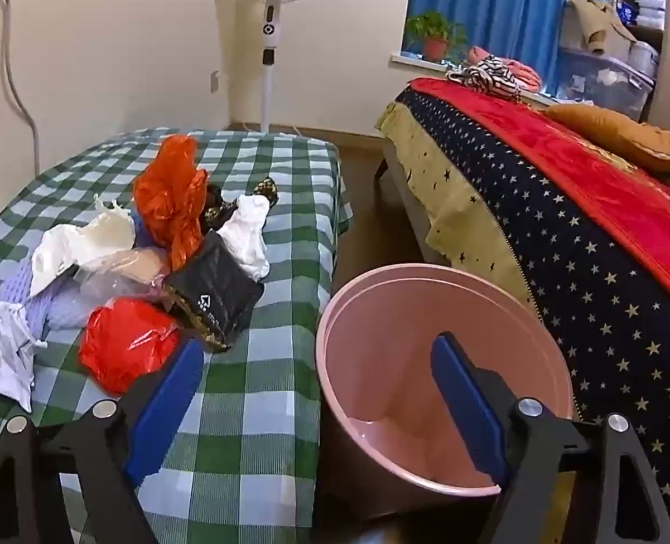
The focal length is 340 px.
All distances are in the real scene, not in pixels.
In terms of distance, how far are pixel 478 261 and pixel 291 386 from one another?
0.355 metres

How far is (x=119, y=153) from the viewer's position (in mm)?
507

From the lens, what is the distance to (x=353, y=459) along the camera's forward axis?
213mm

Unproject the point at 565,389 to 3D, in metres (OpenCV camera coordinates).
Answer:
(0.221, 0.115, 0.259)

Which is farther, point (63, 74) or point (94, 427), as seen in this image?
point (63, 74)

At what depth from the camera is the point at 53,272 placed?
22.9cm

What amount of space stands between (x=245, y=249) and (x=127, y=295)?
4.63 inches

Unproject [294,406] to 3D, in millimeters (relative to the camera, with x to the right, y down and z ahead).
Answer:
(-25, 86, 206)

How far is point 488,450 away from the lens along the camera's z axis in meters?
0.069

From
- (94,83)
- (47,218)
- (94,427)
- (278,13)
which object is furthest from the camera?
(278,13)

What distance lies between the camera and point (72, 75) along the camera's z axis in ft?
1.316

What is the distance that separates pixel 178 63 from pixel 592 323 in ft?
3.763

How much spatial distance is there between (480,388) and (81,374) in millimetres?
256

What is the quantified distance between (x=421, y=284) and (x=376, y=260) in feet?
2.044

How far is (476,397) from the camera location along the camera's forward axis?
8.1 cm

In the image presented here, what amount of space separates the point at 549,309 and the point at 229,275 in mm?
324

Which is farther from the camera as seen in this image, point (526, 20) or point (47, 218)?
point (526, 20)

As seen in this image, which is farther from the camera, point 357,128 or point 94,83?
point 357,128

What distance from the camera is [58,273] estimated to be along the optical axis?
8.78 inches

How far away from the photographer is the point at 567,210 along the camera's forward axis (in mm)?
304

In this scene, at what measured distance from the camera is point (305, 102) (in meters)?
1.501

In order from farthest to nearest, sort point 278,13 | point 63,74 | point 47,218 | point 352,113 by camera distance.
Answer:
point 352,113 > point 278,13 > point 63,74 > point 47,218

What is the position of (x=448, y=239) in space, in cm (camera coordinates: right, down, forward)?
(19.7, -5.5, 57.0)
